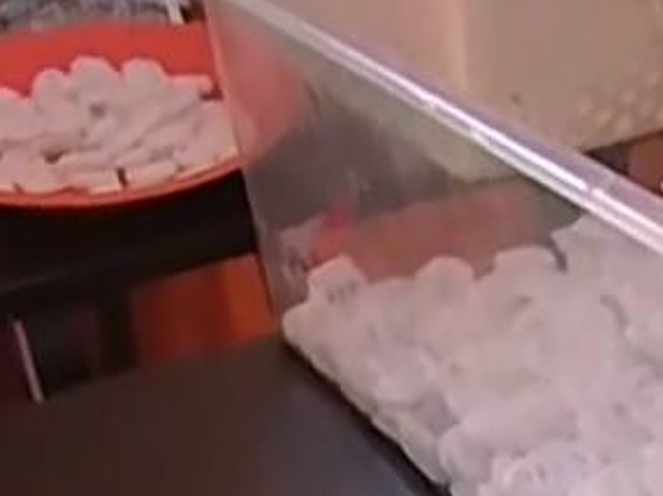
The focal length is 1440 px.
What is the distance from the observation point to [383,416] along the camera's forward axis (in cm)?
45.0

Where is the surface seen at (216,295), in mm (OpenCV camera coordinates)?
(-49, 20, 608)

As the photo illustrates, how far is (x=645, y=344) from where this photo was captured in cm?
44.4

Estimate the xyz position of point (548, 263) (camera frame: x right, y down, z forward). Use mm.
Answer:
(80, 5, 544)

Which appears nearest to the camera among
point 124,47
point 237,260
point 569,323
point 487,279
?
point 569,323

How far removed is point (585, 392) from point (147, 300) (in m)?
0.225

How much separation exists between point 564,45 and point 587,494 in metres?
0.264

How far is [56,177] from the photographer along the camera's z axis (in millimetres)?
644

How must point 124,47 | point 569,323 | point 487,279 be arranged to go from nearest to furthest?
1. point 569,323
2. point 487,279
3. point 124,47

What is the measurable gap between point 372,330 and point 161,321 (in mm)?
147

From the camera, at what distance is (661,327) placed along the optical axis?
45.4cm

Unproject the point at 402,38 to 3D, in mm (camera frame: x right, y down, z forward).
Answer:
(30, -90, 621)

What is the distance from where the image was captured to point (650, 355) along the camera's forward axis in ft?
1.434

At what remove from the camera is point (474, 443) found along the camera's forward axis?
1.402 ft

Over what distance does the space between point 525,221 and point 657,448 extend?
0.723 ft

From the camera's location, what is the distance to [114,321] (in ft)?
1.970

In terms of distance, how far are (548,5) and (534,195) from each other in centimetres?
8.3

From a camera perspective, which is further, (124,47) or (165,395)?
(124,47)

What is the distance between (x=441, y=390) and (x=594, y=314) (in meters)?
0.060

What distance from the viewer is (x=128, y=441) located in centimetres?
48.6

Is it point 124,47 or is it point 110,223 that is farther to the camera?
point 124,47

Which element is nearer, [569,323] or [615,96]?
[569,323]

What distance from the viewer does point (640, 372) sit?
1.415ft
